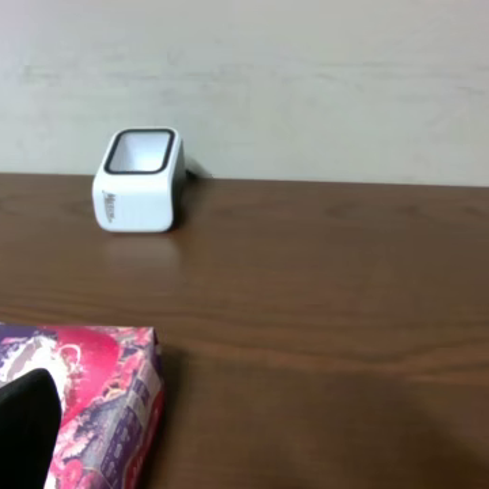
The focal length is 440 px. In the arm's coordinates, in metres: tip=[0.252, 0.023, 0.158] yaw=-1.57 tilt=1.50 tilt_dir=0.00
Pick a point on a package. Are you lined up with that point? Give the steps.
Package: pixel (102, 360)
Where the gripper would land if lowered vertically: below the picture
Error right in the picture ≈ -0.099 m
Error up in the picture ≈ 0.121 m
Picture right, in the arm's axes = (cos(yaw), sin(yaw)) = (cos(-1.57), sin(-1.57)) = (0.001, -1.000)
Picture up, in the arm's axes = (-sin(yaw), cos(yaw)) = (1.000, 0.001)
Move = error right · picture right + error up · picture up = -0.099 · (0.001, -1.000) + 0.121 · (1.000, 0.001) = (0.121, 0.099) m
Target = tip + move = (0.252, 0.023) + (0.121, 0.099) = (0.373, 0.122) m
Distance to move = √(0.121² + 0.099²) = 0.156 m
Lined up (within 0.02 m)? 0.156 ≥ 0.02, so no
